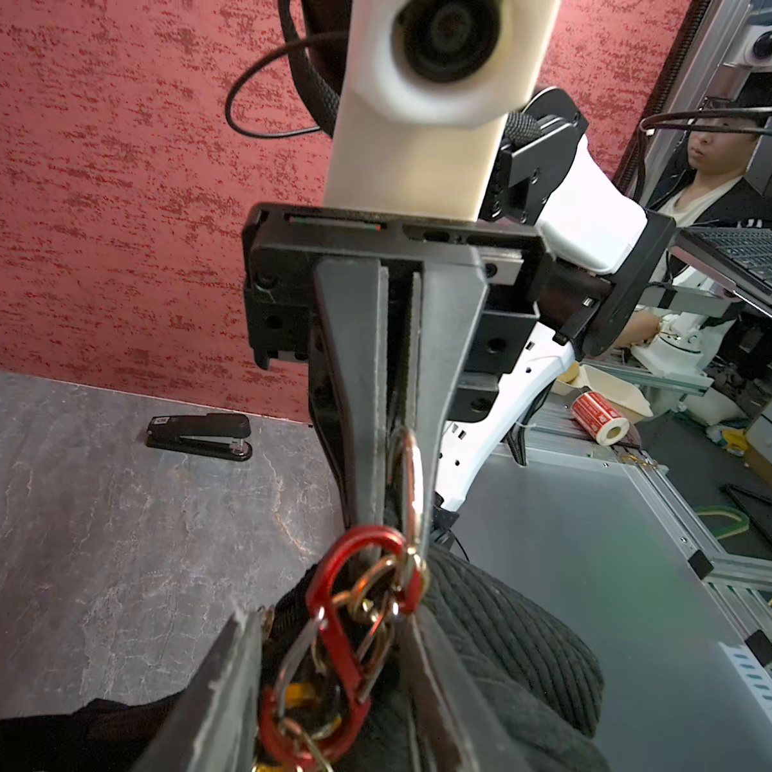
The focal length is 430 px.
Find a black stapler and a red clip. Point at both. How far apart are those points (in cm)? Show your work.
Black stapler: at (173, 432), depth ≈ 62.8 cm
Red clip: at (365, 537), depth ≈ 9.6 cm
Difference in the image plane ≈ 23.6 cm
Depth difference = 62.8 - 9.6 = 53.2 cm
Distance = √(difference in the image plane² + depth difference²) = √(23.6² + 53.2²) = 58.2 cm
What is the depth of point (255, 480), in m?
0.625
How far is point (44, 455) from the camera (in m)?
0.592
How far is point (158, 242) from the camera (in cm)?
65.7
